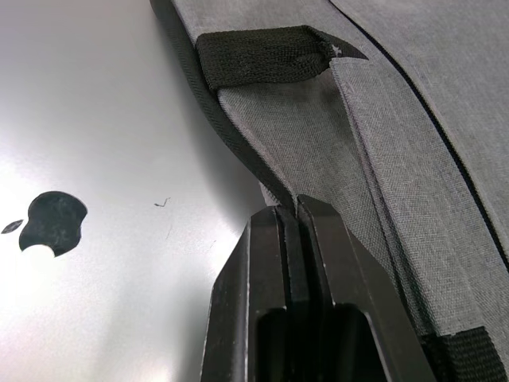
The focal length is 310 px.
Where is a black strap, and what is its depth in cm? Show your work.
Position in the image: (294, 53)
Edge pixels: (201, 62), (355, 48)
Size in the image = sqrt((355 - 201)^2 + (62 - 48)^2) = 155 px
True size ≈ 6.3 cm
Distance from the camera = focal length * true size / size in the image = 310 * 6.3 / 155 = 12.6 cm
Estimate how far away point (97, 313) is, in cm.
9.6
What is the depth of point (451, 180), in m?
0.106
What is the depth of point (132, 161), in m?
0.120
